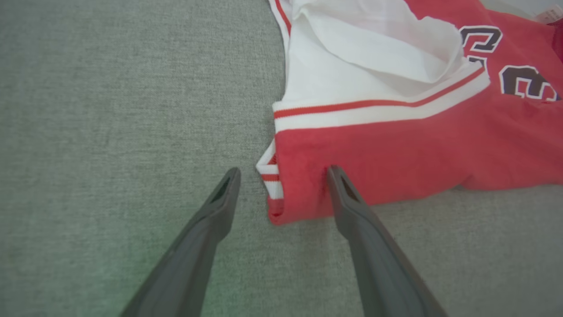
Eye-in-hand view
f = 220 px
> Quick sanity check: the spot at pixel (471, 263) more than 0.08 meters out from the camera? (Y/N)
Y
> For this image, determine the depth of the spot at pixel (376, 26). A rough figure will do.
approximately 0.14 meters
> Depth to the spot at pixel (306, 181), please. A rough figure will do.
approximately 0.11 meters
